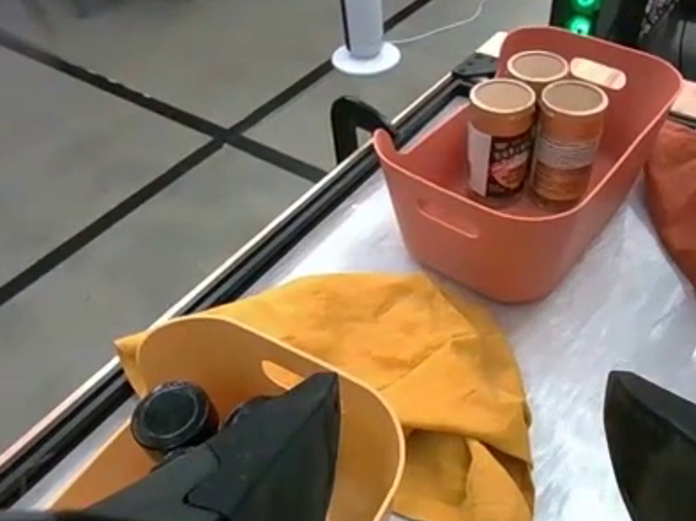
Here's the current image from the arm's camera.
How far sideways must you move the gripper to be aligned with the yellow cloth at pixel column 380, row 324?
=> Left by 4.7 centimeters.
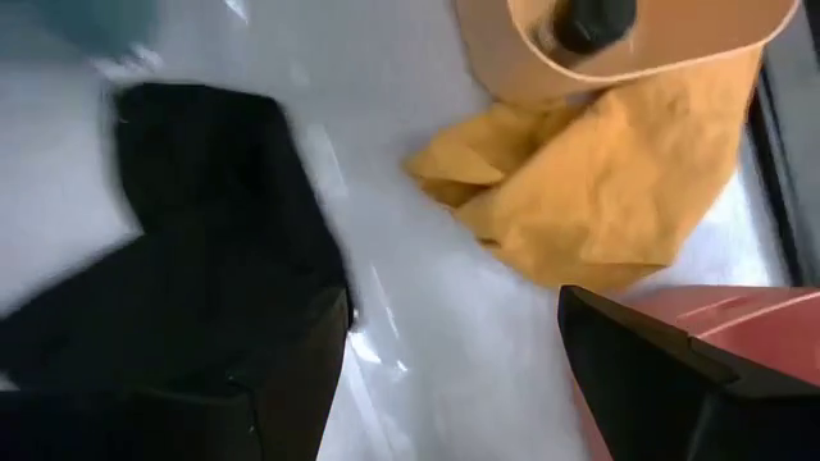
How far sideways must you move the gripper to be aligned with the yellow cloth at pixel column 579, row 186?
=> Right by 11.0 centimeters.
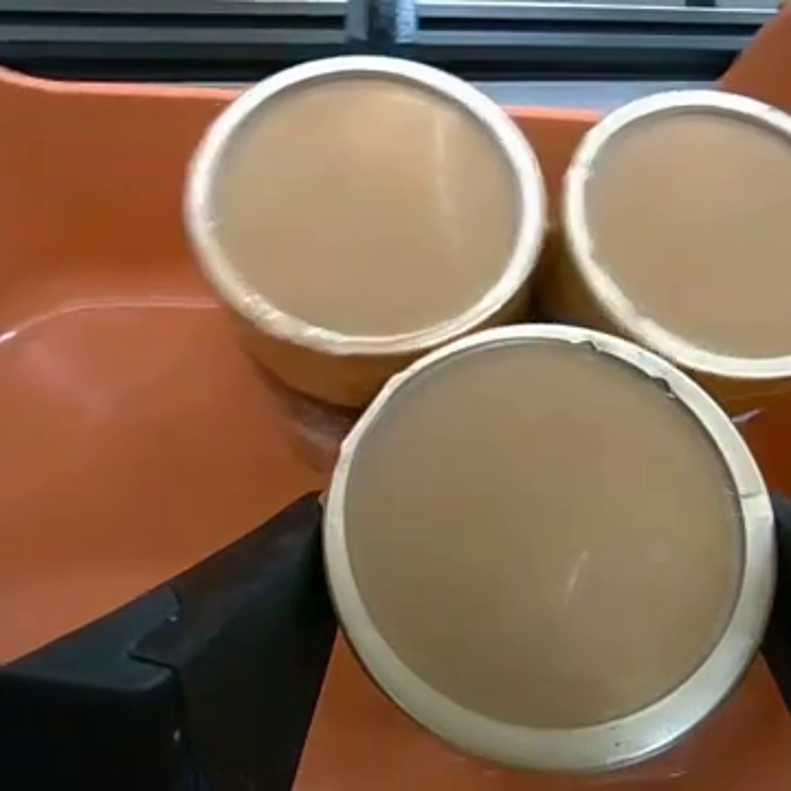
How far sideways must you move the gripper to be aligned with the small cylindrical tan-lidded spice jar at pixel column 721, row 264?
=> Right by 3.1 centimeters.
